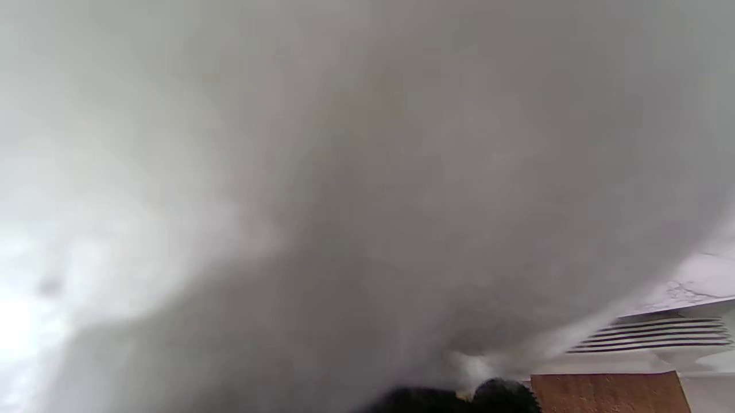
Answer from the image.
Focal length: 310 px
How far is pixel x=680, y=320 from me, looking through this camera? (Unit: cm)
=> Approx. 35.9 cm.
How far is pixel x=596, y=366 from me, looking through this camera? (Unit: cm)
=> Approx. 40.0 cm.
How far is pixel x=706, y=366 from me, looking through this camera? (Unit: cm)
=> Approx. 33.2 cm.
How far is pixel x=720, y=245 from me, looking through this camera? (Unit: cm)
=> Approx. 22.3 cm.
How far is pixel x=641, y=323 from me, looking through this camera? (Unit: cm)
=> Approx. 37.8 cm.
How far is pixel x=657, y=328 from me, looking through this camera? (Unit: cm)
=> Approx. 36.7 cm.
